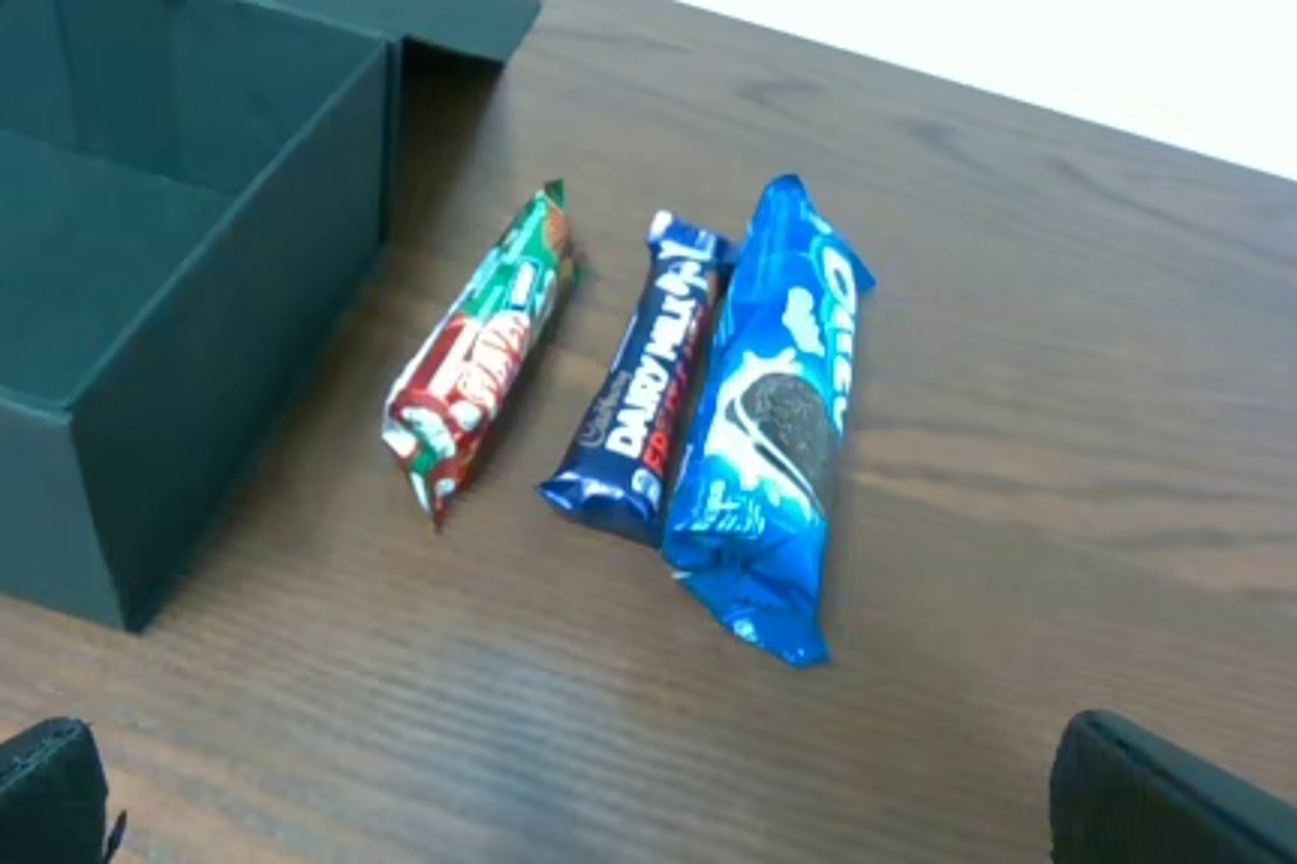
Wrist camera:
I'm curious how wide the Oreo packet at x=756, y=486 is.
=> I'd put it at 42 mm.
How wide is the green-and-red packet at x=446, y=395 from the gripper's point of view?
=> I'd say 27 mm.
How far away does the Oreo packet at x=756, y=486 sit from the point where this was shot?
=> I'd estimate 254 mm.
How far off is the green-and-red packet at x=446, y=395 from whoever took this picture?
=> Roughly 280 mm from the viewpoint.
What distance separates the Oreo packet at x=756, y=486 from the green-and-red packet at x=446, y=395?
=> It's about 91 mm.
